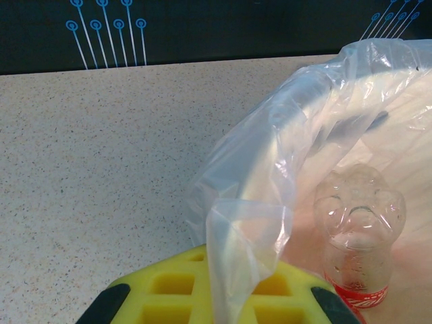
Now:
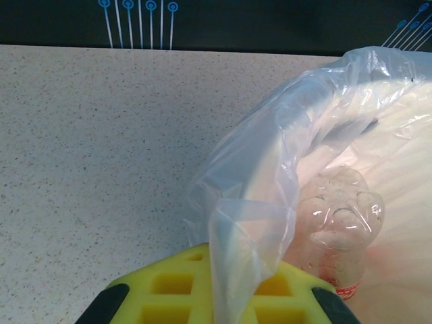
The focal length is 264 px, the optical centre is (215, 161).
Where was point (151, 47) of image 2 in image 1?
[126, 65]
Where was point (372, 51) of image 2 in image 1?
moved
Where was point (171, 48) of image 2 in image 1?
[145, 63]
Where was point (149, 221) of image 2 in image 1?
[129, 238]
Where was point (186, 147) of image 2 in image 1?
[165, 160]
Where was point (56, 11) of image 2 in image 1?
[26, 39]
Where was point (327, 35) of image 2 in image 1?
[301, 35]
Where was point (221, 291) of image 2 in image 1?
on the gripper
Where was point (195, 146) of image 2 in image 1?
[174, 159]
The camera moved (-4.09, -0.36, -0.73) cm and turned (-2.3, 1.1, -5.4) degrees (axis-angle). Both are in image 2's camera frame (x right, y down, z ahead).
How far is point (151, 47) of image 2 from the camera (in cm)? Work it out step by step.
Same point in image 1: (126, 65)
Lens distortion: small
Without the rotation = (126, 65) rotated by (2.3, -1.1, 5.4) degrees = (129, 44)
Disparity in x = 129 − 151 = -22 px
Pixels from centre = 129 − 215 = -86 px
Depth = (focal length × move right − pixels from centre × move ahead) ÷ disparity = (264 × (-4.09) − (-86) × (-0.73)) ÷ (-22) = (-1079.76 − 62.78) ÷ (-22) = -1142.54 ÷ (-22) = 51.9 cm
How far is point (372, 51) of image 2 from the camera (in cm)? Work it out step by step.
Same point in image 1: it moved, so can't triangulate
Depth by eye ≈ 11.9 cm
